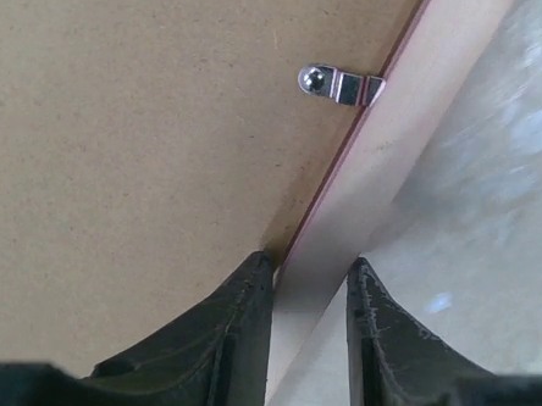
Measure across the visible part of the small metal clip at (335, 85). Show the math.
Actual span: about 2.1 cm
Opposite edges: (297, 77), (378, 95)
Span in pixels = sqrt((378 - 297)^2 + (95 - 77)^2) = 83 px
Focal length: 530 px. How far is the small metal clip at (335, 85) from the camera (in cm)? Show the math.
Depth = focal length * actual span / span in pixels = 530 * 2.1 / 83 = 13.4 cm
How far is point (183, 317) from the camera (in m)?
0.096
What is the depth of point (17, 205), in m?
0.152
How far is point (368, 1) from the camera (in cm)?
12.6
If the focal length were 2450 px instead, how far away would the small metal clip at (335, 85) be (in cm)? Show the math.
Depth = focal length * actual span / span in pixels = 2450 * 2.1 / 83 = 62.0 cm
